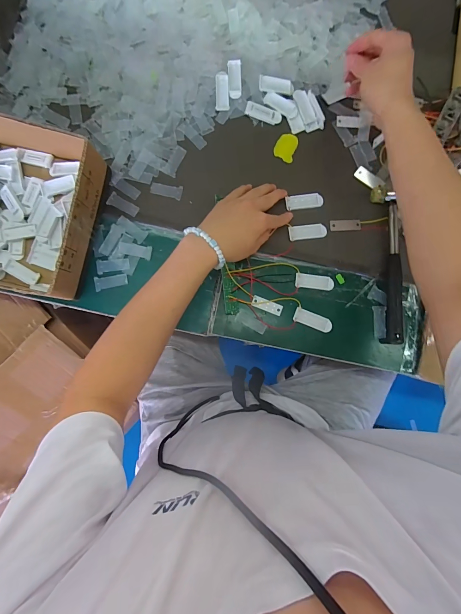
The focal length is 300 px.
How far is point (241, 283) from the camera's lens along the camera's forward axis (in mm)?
457

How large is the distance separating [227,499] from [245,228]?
0.304 m

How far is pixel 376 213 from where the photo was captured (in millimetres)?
457

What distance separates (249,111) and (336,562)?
0.547 meters

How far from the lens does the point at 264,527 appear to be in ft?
0.641

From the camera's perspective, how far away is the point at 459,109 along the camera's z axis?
0.466m

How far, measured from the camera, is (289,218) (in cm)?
45.0

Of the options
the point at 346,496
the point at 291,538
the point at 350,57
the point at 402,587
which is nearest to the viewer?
the point at 402,587

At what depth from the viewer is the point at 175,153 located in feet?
1.524

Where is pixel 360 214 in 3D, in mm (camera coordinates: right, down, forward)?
(203, -144, 464)

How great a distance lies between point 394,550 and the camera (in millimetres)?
170

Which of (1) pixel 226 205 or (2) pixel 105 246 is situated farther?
(2) pixel 105 246

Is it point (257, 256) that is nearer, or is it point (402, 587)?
point (402, 587)

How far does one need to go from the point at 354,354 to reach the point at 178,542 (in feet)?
1.135

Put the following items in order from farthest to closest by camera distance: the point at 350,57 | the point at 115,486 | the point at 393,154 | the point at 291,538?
the point at 350,57
the point at 393,154
the point at 115,486
the point at 291,538

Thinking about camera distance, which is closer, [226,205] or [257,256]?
[226,205]

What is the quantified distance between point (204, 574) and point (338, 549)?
0.078 meters

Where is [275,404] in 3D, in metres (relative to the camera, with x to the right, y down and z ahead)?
(0.081, 0.174, 0.530)

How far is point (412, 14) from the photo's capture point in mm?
531

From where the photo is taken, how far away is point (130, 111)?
1.518ft

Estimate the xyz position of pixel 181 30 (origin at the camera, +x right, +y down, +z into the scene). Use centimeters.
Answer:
(-7.7, -43.3, 46.6)

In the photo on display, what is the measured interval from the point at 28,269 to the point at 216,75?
16.19 inches

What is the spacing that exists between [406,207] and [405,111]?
112mm
